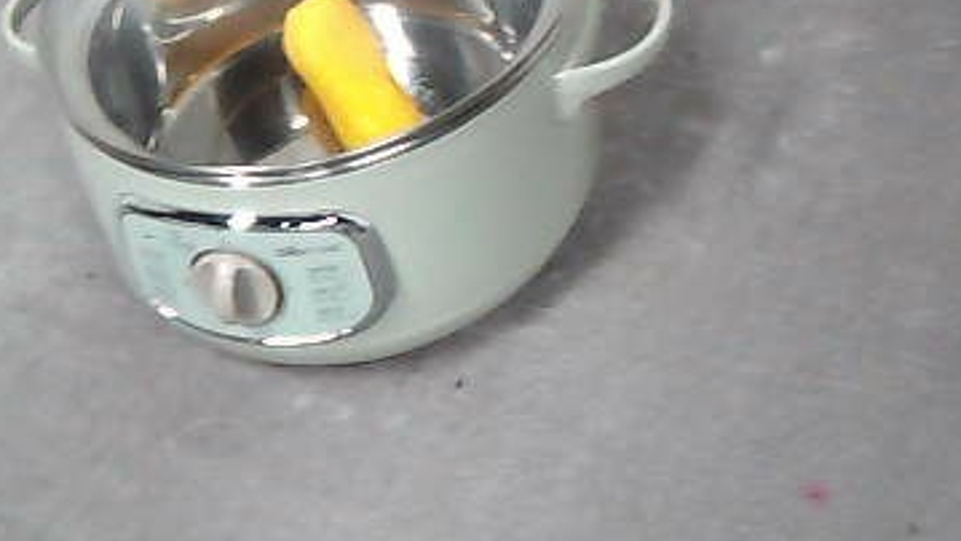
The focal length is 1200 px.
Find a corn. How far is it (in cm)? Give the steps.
Location: (352, 70)
Opposite edges: (305, 93), (385, 48)
Size in the image = √((385 - 305)² + (93 - 48)²) = 92 px
True size ≈ 4.2 cm
Depth = focal length · true size / size in the image = 1200 · 4.2 / 92 = 54.8 cm
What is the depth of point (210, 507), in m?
0.537
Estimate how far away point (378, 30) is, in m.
0.589
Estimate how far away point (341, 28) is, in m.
0.565
